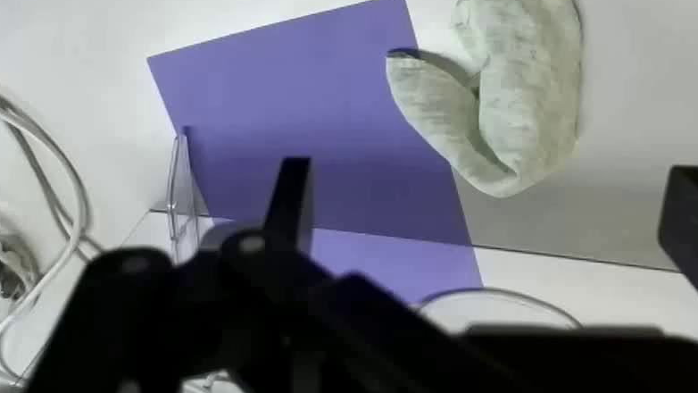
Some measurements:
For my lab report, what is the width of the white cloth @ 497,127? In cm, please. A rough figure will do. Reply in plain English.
Measured across, the white cloth @ 497,127 comes to 16 cm.
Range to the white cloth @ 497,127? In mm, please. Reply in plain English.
The depth of the white cloth @ 497,127 is 526 mm.
